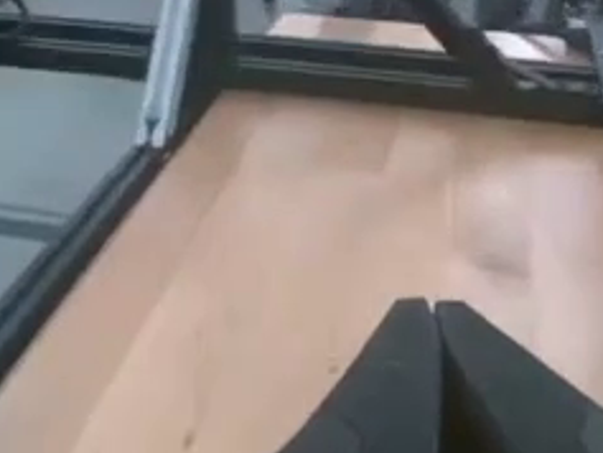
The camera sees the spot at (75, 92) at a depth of 272.9 centimeters.
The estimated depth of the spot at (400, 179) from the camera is 53.5 centimeters.
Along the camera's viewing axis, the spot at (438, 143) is 57.9 centimeters out.
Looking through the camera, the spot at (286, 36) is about 70.7 centimeters away.
